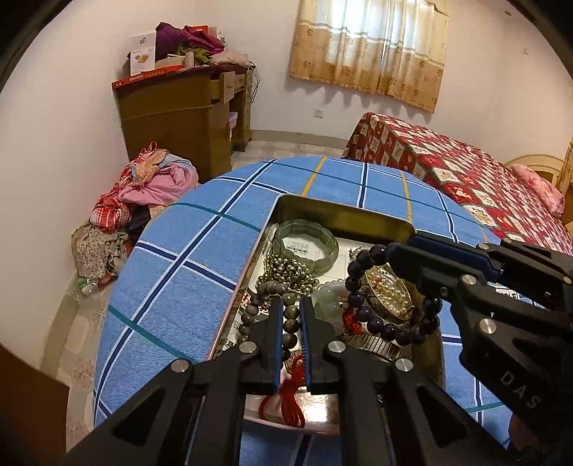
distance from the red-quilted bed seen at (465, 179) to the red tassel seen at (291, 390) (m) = 0.729
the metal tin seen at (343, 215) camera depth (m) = 0.226
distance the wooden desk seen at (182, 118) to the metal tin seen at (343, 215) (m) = 1.067
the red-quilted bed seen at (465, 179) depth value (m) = 0.498
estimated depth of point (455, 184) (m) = 0.469
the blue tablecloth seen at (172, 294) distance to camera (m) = 0.166
